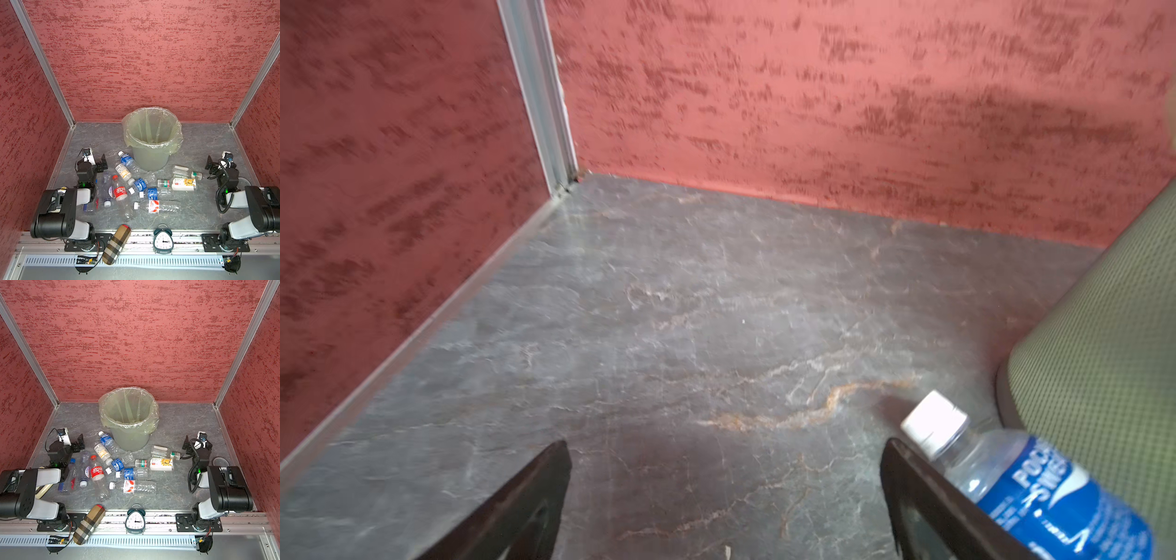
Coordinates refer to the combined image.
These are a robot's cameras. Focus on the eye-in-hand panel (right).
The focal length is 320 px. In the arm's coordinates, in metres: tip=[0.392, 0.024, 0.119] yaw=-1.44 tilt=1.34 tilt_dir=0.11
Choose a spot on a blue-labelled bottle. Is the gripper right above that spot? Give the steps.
Blue-labelled bottle: pixel (1055, 494)
Going straight down, the gripper lands at: (703, 554)
Gap right in the image ≈ 0.154 m
Gap up in the image ≈ 0.008 m
Image right, in the arm's axes = (cos(yaw), sin(yaw)) = (cos(-1.44), sin(-1.44)) = (0.130, -0.991)
Image up, in the arm's axes = (-sin(yaw), cos(yaw)) = (0.991, 0.130)
Move = gap right × image right + gap up × image up = 0.154 × (0.130, -0.991) + 0.008 × (0.991, 0.130) = (0.028, -0.152) m
Goal = tip + move = (0.392, 0.024) + (0.028, -0.152) = (0.420, -0.128) m
Length of the move = √(0.028² + (-0.152)²) = 0.155 m
Lined up (within 0.02 m)? 0.155 ≥ 0.02, so no
